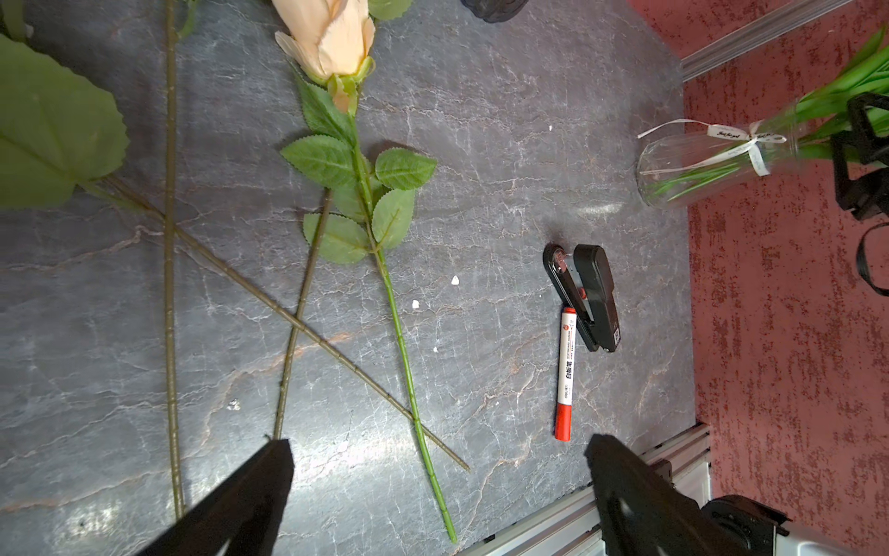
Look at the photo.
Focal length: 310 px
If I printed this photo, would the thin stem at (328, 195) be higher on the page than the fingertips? yes
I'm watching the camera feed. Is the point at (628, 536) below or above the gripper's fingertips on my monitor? below
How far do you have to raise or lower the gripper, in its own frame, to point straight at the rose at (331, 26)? 12.9 cm up
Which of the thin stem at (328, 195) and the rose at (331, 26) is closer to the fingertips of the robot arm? thin stem
